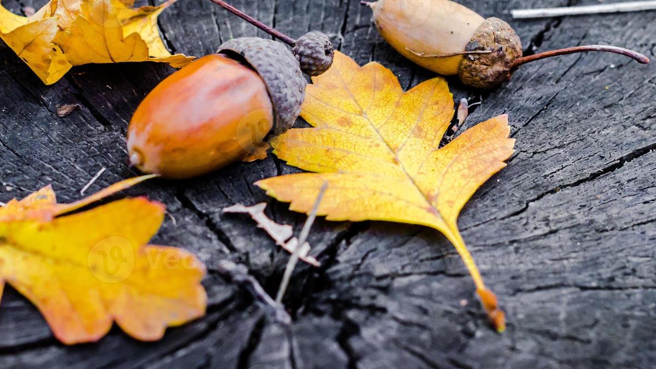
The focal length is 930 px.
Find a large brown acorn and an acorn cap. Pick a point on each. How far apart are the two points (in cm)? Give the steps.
Large brown acorn: pixel (459, 39), depth ≈ 16.1 cm
Acorn cap: pixel (273, 76), depth ≈ 14.3 cm
Gap in the image plane ≈ 3.5 cm
Depth gap = 16.1 - 14.3 = 1.8 cm
Total distance = √(gap in the image plane² + depth gap²) = √(3.5² + 1.8²) = 3.9 cm
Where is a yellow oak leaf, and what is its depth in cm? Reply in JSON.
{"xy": [48, 264], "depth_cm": 12.6}
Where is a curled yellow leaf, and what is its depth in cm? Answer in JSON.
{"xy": [70, 23], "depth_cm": 15.8}
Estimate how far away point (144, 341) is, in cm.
12.2
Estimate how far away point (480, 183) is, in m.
0.140
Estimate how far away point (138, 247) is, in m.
0.123
